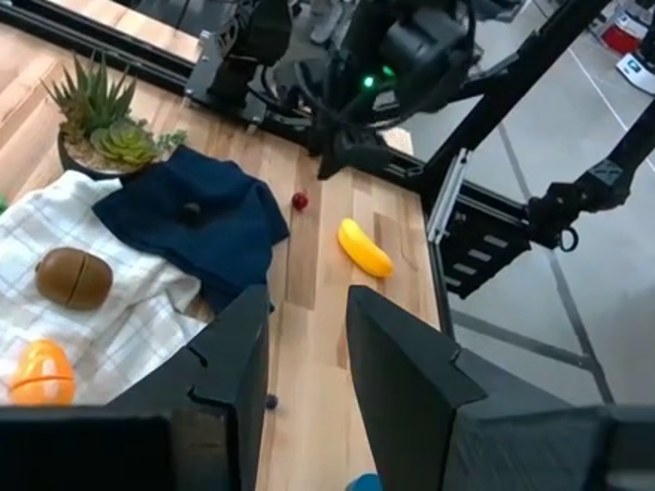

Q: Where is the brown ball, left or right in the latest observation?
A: left
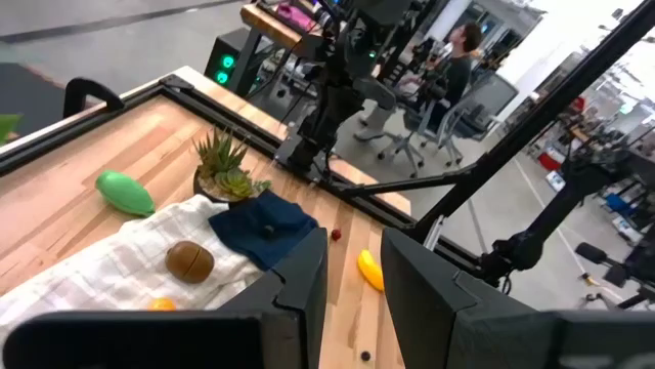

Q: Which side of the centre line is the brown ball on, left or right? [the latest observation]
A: left
